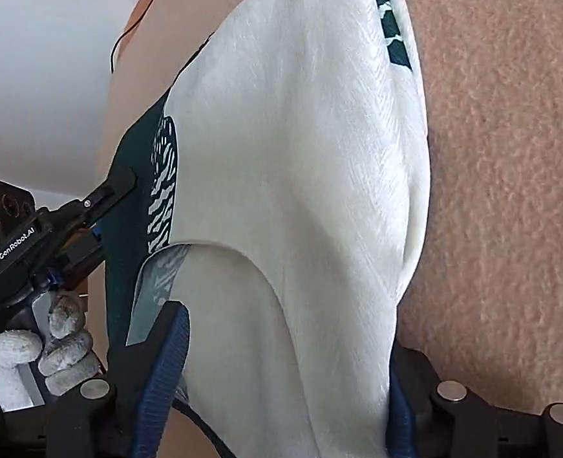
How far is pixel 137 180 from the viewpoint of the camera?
27.3 cm

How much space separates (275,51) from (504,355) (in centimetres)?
13.7

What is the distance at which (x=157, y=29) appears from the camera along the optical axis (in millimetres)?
381

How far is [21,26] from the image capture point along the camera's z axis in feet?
1.724

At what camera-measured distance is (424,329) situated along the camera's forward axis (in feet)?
0.420

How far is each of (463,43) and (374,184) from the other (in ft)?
0.214

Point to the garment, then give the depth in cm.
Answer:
(295, 204), 12.6 cm

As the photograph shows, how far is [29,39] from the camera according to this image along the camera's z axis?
56.6 cm

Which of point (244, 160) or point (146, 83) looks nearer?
point (244, 160)

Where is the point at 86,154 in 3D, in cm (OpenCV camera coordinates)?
(-62.8, -23.9, 116.5)

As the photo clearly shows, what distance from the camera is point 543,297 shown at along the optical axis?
0.097 m

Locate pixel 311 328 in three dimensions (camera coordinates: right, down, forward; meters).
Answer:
(0.009, 0.029, 0.113)

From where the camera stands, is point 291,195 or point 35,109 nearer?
point 291,195

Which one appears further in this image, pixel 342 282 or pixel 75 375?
pixel 75 375

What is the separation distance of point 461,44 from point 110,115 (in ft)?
1.662

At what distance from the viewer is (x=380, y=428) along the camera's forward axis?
0.092 meters

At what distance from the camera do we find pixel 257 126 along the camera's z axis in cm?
15.3

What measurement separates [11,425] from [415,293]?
0.419 feet
